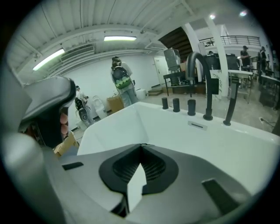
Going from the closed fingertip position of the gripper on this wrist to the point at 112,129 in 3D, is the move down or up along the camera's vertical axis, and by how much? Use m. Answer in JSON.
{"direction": "down", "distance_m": 0.171}

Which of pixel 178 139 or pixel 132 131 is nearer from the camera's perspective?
pixel 178 139

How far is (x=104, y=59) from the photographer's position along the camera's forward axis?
7.931ft

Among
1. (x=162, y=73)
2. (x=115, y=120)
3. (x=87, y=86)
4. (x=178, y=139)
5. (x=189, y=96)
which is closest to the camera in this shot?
(x=178, y=139)

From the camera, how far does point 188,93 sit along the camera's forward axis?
2.188m

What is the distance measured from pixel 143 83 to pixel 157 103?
2.015 metres

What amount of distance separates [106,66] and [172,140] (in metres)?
3.574

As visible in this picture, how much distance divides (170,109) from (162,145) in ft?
1.356

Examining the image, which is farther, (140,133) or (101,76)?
(101,76)

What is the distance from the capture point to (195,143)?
31.4cm

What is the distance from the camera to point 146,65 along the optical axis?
3.633 metres

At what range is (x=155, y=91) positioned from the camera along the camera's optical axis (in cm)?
348.4

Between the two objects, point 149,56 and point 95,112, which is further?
point 149,56

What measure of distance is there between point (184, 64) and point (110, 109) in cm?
370.0

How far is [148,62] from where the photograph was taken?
3.656 metres

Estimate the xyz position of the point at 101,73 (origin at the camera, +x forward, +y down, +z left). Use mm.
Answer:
(2524, -1672, 1736)

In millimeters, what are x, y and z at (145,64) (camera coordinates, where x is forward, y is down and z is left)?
(3569, -2758, -332)

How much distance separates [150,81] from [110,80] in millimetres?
2405

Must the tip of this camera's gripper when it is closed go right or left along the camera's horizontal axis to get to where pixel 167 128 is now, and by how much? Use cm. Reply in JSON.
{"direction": "right", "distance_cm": 22.5}

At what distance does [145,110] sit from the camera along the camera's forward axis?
0.679 meters

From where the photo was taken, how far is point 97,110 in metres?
2.160

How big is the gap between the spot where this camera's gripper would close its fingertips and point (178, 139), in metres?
0.462

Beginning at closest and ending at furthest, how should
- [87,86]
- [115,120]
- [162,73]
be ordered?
[115,120] → [87,86] → [162,73]

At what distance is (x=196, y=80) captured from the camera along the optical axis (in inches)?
79.53

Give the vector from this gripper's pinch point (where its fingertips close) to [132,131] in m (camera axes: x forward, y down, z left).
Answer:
(0.679, 0.215, 0.087)

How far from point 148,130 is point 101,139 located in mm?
547

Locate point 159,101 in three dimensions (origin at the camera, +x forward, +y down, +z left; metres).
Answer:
(2.420, -0.334, -0.732)
